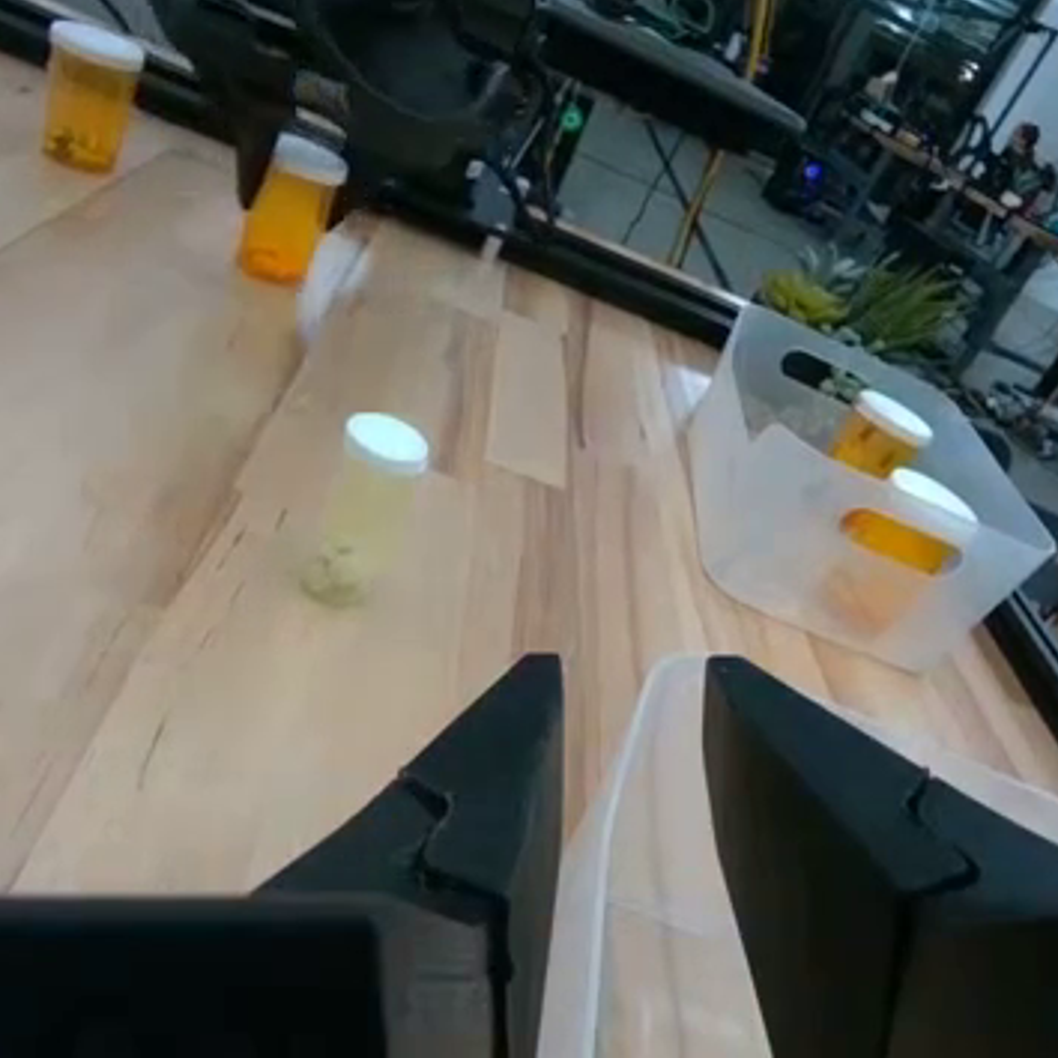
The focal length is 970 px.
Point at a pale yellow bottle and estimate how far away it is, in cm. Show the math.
Location: (384, 464)
Edge pixels: (330, 500), (407, 524)
Size in the image = √((407 − 330)² + (524 − 500)²) = 81 px
Physical size ≈ 2.6 cm
Depth = focal length × physical size ÷ size in the image = 970 × 2.6 ÷ 81 = 31.1 cm
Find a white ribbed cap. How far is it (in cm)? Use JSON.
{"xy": [880, 410], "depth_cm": 52.8}
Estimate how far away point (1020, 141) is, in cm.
409.7
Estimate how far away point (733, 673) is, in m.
0.099
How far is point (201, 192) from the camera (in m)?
0.587
